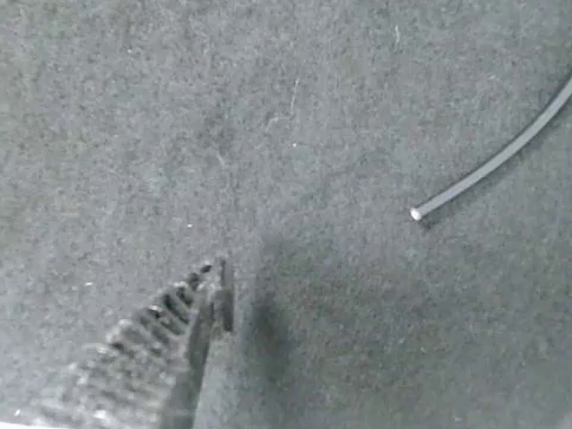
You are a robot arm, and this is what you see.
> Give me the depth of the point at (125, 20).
About 5.6 inches.
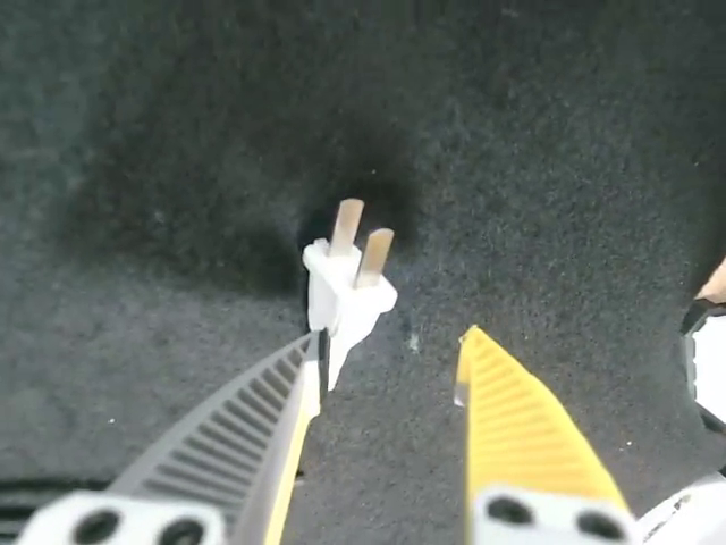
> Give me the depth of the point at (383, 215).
About 5.2 inches.
